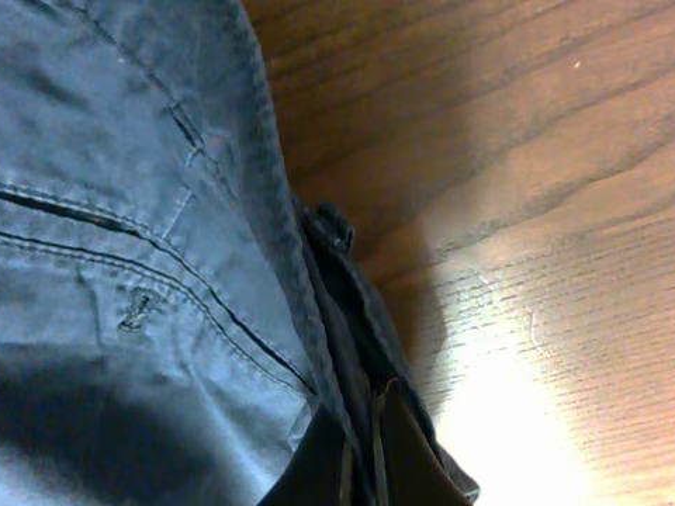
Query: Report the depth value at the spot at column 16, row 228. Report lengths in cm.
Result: 17.9 cm
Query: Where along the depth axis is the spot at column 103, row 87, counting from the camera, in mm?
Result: 148 mm
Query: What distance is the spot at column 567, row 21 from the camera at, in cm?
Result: 12.2 cm
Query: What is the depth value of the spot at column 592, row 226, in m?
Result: 0.154 m
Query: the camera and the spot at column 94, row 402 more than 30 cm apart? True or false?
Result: false
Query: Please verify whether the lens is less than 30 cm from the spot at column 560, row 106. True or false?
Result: true
